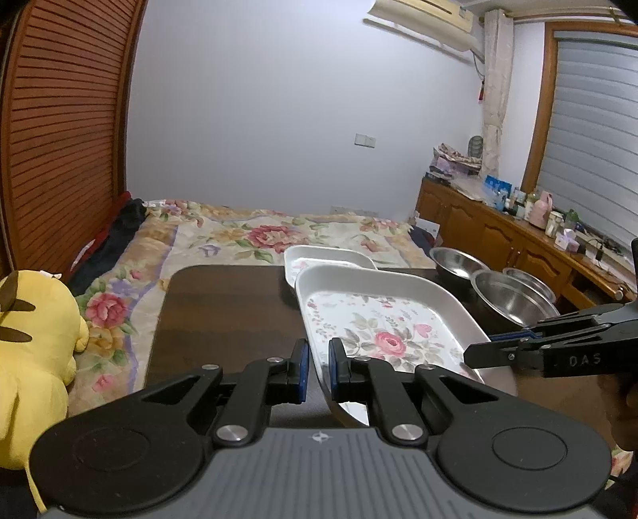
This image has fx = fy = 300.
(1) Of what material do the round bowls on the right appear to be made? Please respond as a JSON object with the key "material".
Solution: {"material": "metal"}
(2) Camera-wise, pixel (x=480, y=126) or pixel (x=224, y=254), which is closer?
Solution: Pixel (x=224, y=254).
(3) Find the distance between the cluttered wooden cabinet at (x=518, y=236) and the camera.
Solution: 1.42 metres.
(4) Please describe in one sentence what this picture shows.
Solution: A black gripper is positioned before a dark table holding white trays and shiny bowls, with a floral-covered bed, a yellow plush toy and a cluttered wooden cabinet nearby.
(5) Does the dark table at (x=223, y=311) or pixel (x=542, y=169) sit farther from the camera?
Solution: Pixel (x=542, y=169).
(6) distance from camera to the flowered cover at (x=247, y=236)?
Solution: 1.20 metres.
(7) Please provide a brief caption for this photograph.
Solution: Trays and bowls in a bedroom
